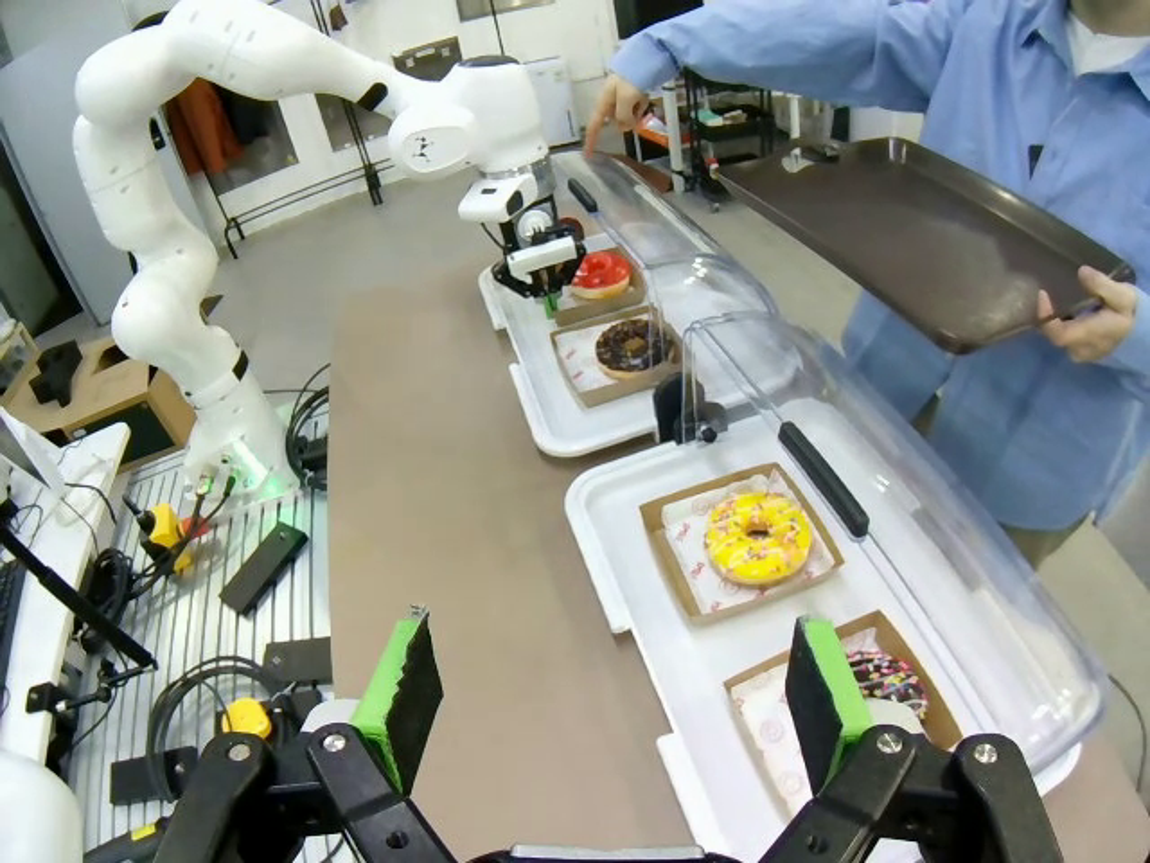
<question>Tell me if the yellow donut at x=757, y=543 would slide into a 14 cm opening without touching the sides. (yes/no)</question>
<answer>Yes</answer>
<question>How far is it from the yellow donut at x=757, y=543 over to the box at x=653, y=511? Round it.</question>
<answer>10 cm</answer>
<question>what depth is the box at x=653, y=511 at
Round it.</question>
<answer>59 cm</answer>
<question>What's the depth to the yellow donut at x=757, y=543? Round it.</question>
<answer>54 cm</answer>
